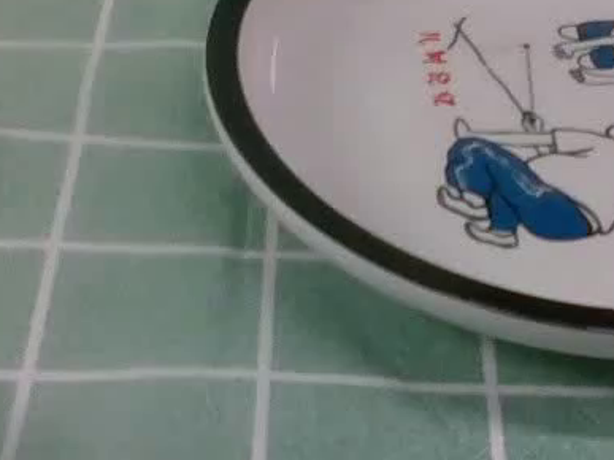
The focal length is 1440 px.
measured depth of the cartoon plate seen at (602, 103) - 37.5 centimeters
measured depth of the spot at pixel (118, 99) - 37.7 centimeters
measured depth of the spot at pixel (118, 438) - 29.0 centimeters
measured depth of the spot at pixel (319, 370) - 30.5 centimeters
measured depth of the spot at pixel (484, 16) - 40.4 centimeters
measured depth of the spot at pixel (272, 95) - 35.6 centimeters
